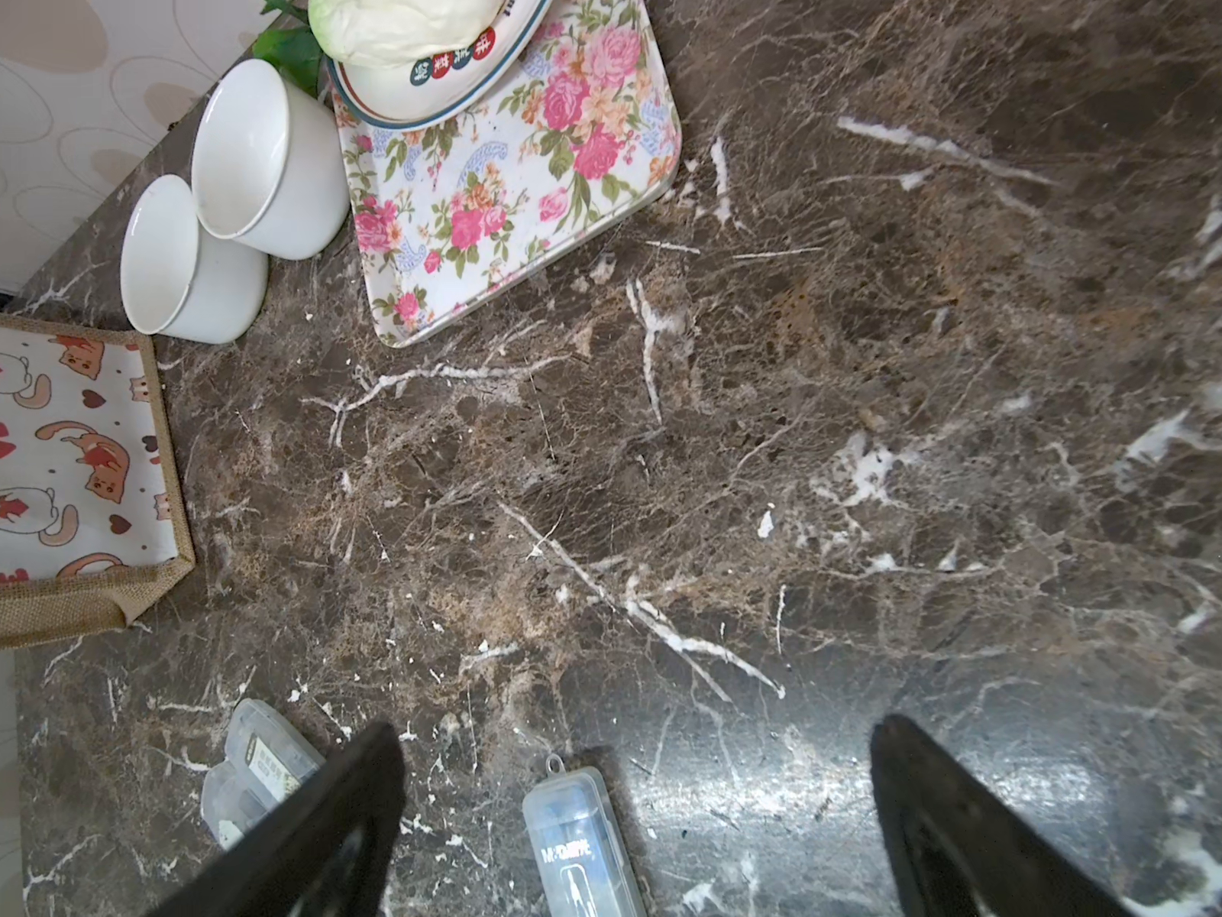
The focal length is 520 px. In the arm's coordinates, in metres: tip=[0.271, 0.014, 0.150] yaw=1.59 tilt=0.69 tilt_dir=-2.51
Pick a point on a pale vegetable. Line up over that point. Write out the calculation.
Pale vegetable: at (372, 33)
Going straight down, the gripper lands at: (779, 606)
Offset right in the picture ~ -0.211 m
Offset up in the picture ~ 0.289 m
Picture right, in the arm's axes = (cos(yaw), sin(yaw)) = (cos(1.59), sin(1.59)) = (-0.019, 1.000)
Picture up, in the arm's axes = (-sin(yaw), cos(yaw)) = (-1.000, -0.019)
Move = offset right * picture right + offset up * picture up = -0.211 * (-0.019, 1.000) + 0.289 * (-1.000, -0.019) = (-0.285, -0.216) m
New position = tip + move = (0.271, 0.014) + (-0.285, -0.216) = (-0.014, -0.202) m
Length of the move = sqrt((-0.285)**2 + (-0.216)**2) = 0.358 m
Lined up to begin with (within 0.02 m)? 0.358 >= 0.02, so no
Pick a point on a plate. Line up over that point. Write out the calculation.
Plate: at (412, 97)
Going straight down, the gripper lands at: (779, 606)
Offset right in the picture ~ -0.213 m
Offset up in the picture ~ 0.274 m
Picture right, in the arm's axes = (cos(yaw), sin(yaw)) = (cos(1.59), sin(1.59)) = (-0.019, 1.000)
Picture up, in the arm's axes = (-sin(yaw), cos(yaw)) = (-1.000, -0.019)
Move = offset right * picture right + offset up * picture up = -0.213 * (-0.019, 1.000) + 0.274 * (-1.000, -0.019) = (-0.270, -0.218) m
New position = tip + move = (0.271, 0.014) + (-0.270, -0.218) = (0.001, -0.204) m
Length of the move = sqrt((-0.270)**2 + (-0.218)**2) = 0.347 m
Lined up to begin with (within 0.02 m)? 0.347 >= 0.02, so no
